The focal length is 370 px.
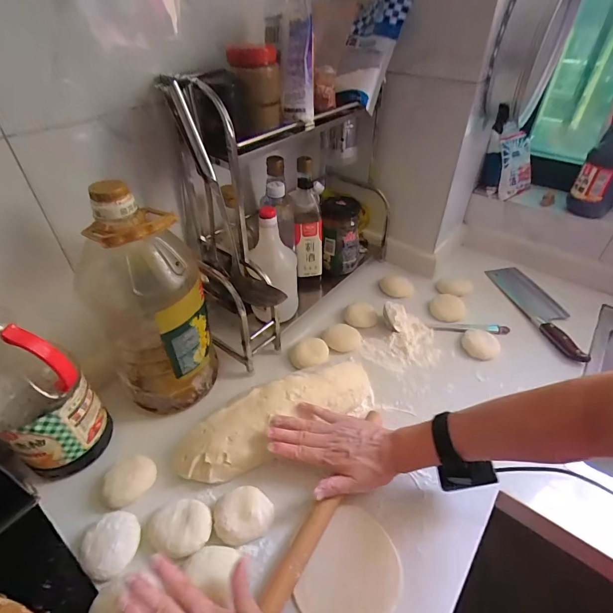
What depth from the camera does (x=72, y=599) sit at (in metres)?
0.41

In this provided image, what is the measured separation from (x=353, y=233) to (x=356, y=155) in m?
0.17

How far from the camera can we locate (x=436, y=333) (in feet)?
2.40

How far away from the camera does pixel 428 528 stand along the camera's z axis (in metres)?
0.48

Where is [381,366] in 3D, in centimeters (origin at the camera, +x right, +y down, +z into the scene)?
(13.6, 11.0, 67.1)

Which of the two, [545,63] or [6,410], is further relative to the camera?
[545,63]

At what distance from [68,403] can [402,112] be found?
74.6 centimetres

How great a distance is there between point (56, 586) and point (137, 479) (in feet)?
0.42

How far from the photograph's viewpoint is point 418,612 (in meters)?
0.42

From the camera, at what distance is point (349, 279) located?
834 mm

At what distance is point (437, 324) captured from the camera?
29.52 inches

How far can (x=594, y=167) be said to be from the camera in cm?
75.0

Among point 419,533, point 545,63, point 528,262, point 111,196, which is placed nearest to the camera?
point 111,196

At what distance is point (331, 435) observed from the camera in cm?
51.1

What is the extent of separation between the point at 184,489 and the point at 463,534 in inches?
14.77

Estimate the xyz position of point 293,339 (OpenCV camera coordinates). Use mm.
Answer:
(-27, 67, 744)

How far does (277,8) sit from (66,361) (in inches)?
21.79

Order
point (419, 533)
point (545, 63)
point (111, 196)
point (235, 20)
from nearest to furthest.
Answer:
point (111, 196) < point (419, 533) < point (235, 20) < point (545, 63)

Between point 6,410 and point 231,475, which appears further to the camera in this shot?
point 231,475

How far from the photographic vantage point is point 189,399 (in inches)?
23.07

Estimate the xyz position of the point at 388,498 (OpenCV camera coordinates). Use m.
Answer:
(0.111, 0.259, 0.499)

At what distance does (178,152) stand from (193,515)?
0.52m

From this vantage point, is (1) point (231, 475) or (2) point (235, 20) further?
(2) point (235, 20)
